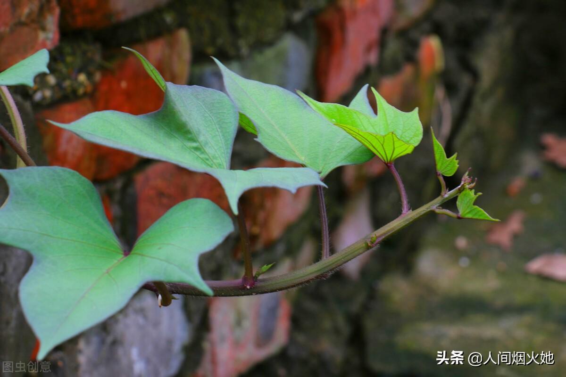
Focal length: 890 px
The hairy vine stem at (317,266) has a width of 0.5 cm.
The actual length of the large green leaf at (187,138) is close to 10.4 cm.
